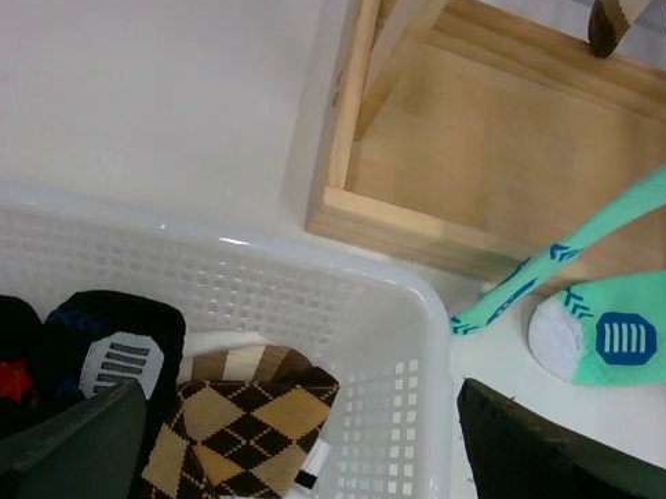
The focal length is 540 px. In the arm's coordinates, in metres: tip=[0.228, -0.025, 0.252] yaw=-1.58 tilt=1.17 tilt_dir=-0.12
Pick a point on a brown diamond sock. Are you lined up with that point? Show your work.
Brown diamond sock: at (200, 479)
Where the gripper would land if lowered vertically: (220, 446)
Offset right in the image ≈ -0.012 m
Offset up in the image ≈ -0.020 m
Image right, in the arm's axes = (cos(yaw), sin(yaw)) = (cos(-1.58), sin(-1.58)) = (-0.009, -1.000)
Image up, in the arm's axes = (-sin(yaw), cos(yaw)) = (1.000, -0.009)
Move = offset right · image right + offset up · image up = -0.012 · (-0.009, -1.000) + (-0.020) · (1.000, -0.009) = (-0.020, 0.012) m
Goal = tip + move = (0.228, -0.025) + (-0.020, 0.012) = (0.208, -0.013) m
Length of the move = √((-0.020)² + 0.012²) = 0.023 m
Lined up (within 0.02 m)? 0.023 ≥ 0.02, so no
